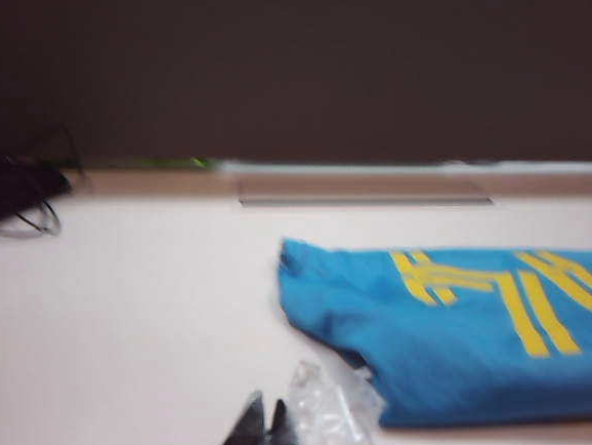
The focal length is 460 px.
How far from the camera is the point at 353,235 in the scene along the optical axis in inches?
22.50

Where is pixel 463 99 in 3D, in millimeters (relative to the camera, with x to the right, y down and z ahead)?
(268, -196, 740)

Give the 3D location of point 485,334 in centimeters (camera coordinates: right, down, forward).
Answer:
(14.3, 8.5, 34.5)

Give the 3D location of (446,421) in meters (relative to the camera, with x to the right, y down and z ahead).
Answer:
(0.100, 0.133, 0.306)

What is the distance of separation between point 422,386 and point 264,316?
15.8 centimetres

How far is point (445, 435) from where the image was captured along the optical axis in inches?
11.93

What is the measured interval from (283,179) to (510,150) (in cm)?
39.8

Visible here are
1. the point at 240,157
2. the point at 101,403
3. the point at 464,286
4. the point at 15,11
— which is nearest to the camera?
the point at 101,403

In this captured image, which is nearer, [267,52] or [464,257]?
[464,257]

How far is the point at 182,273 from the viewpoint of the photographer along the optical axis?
0.479m

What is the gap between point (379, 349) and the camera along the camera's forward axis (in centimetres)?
33.0

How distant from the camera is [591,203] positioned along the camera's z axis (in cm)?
69.9

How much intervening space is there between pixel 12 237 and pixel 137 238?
13.6cm

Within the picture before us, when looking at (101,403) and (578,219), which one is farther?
(578,219)

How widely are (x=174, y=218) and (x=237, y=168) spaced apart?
0.210 metres

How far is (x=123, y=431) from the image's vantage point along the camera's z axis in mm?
303

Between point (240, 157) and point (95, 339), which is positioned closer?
point (95, 339)

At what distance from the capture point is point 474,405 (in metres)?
0.303

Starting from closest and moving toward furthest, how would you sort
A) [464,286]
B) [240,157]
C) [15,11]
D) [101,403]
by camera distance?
[101,403] < [464,286] < [15,11] < [240,157]

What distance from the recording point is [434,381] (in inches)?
12.20

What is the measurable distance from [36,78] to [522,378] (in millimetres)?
690

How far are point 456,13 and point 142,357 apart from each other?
61.7 centimetres

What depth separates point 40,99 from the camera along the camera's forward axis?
0.676 meters
